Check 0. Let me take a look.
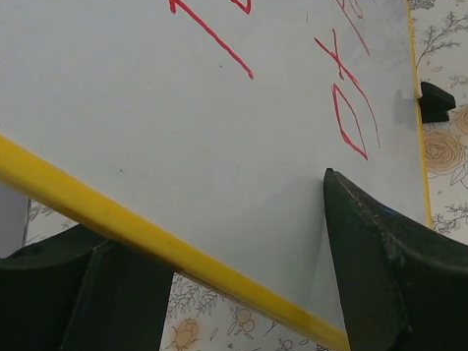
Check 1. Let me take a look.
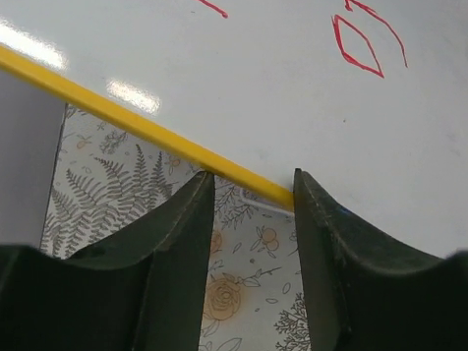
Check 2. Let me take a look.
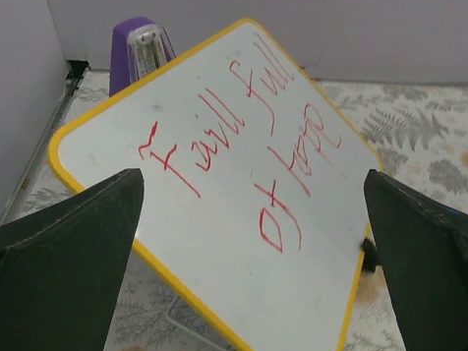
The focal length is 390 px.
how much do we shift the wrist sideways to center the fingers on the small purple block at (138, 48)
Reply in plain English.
Roughly 0.114 m to the left for the small purple block at (138, 48).
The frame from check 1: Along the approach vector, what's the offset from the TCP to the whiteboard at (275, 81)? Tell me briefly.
Around 0.038 m to go.
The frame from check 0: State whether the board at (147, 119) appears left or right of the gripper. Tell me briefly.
The board at (147, 119)? left.
